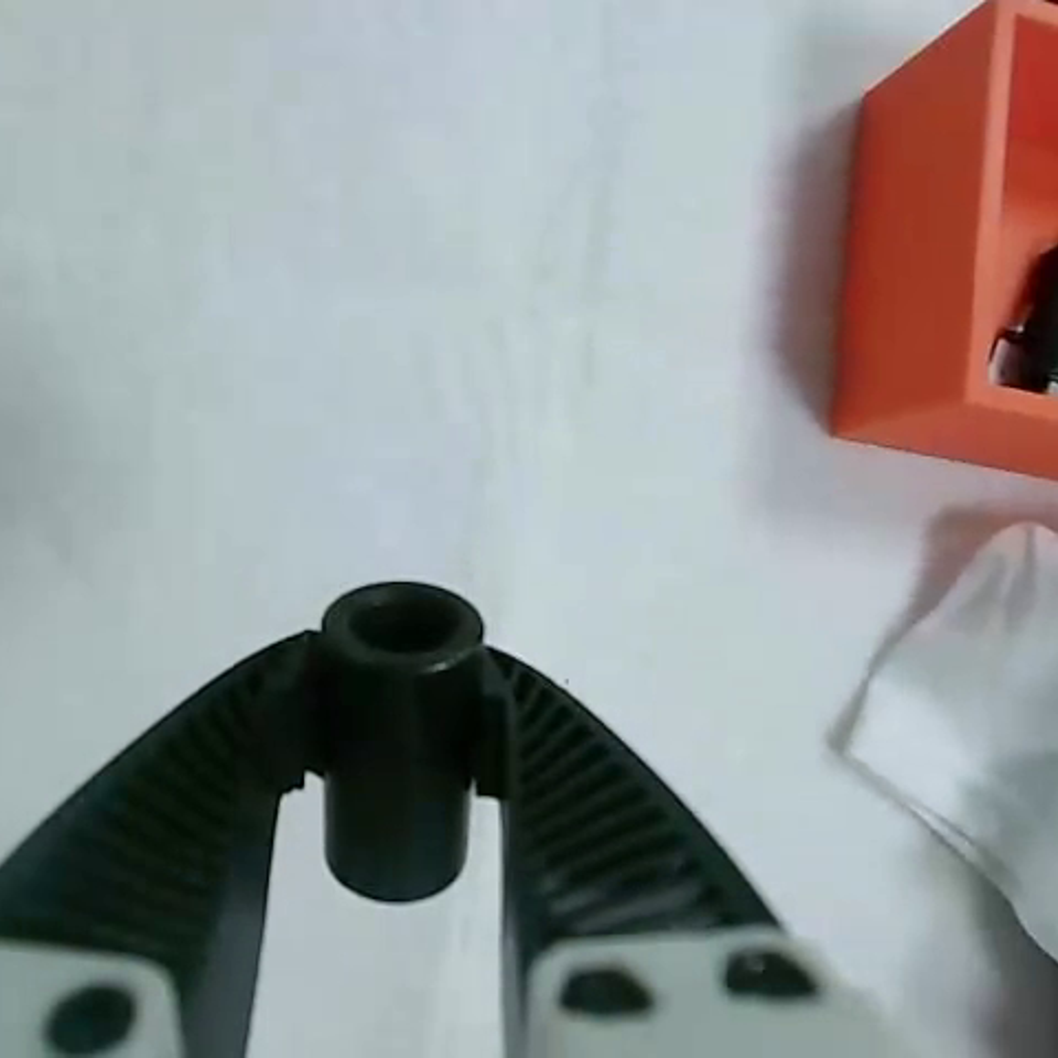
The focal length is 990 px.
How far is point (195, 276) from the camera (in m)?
0.24
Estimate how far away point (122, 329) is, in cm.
23.2
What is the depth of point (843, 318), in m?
0.27
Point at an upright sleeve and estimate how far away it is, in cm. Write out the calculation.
Pixel: (402, 750)
Edges: (397, 583), (397, 902)
Size in the image = 902 - 583 = 319 px
True size ≈ 4.3 cm
Depth = focal length · true size / size in the image = 990 · 4.3 / 319 = 13.3 cm
